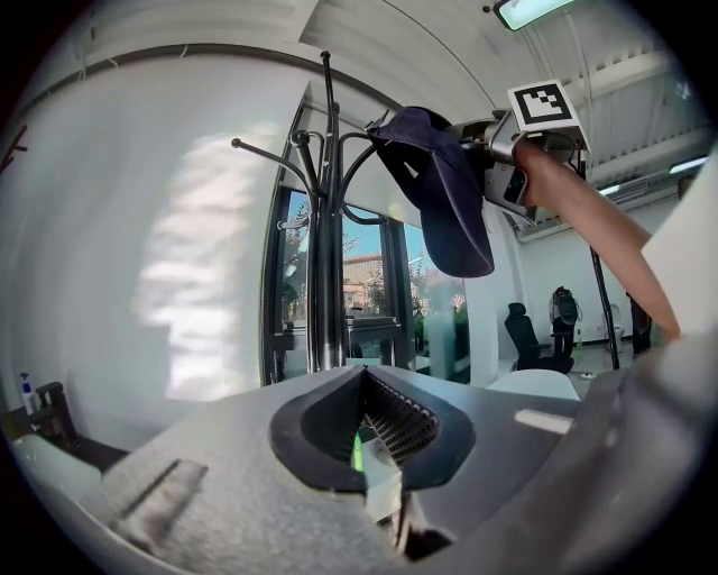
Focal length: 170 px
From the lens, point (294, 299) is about 0.709 meters away.
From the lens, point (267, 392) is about 0.069 meters away.
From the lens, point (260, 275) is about 0.413 meters away.
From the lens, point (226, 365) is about 0.329 meters away.
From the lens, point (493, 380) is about 1.086 meters away.
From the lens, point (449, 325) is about 1.491 meters away.
